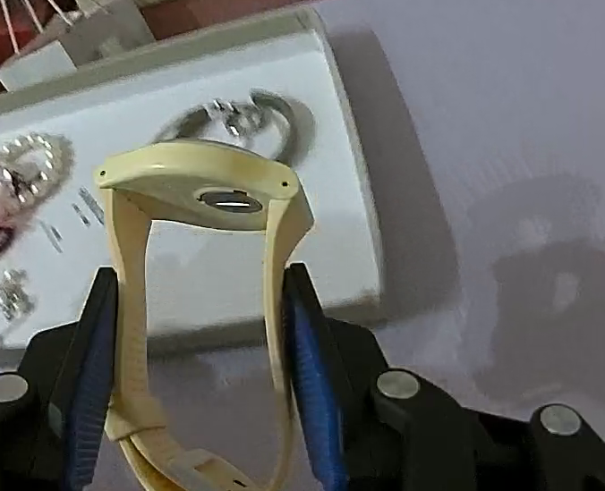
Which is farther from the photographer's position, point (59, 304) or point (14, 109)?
point (14, 109)

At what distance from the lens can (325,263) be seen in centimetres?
23.5

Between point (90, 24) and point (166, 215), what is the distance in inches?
21.94

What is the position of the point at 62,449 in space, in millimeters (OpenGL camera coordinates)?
(-32, -30, -69)

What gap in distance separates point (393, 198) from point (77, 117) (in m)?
0.209

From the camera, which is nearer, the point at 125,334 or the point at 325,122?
the point at 125,334

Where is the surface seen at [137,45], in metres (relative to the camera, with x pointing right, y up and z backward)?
(-0.205, 0.250, -0.637)

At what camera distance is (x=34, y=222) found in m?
0.280

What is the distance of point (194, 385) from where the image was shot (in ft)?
0.703

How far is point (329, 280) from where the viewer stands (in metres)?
0.230

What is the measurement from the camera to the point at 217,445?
0.199m

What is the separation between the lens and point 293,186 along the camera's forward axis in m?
0.113

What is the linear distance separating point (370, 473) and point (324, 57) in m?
0.271

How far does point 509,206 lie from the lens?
0.233 metres

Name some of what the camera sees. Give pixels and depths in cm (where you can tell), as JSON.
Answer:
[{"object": "tray", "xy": [361, 135]}, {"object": "yellow watch", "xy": [204, 189], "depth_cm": 11.4}]

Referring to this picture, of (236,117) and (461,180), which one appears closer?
(461,180)

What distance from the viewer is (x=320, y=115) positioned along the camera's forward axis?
0.283 metres

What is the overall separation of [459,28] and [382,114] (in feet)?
0.281
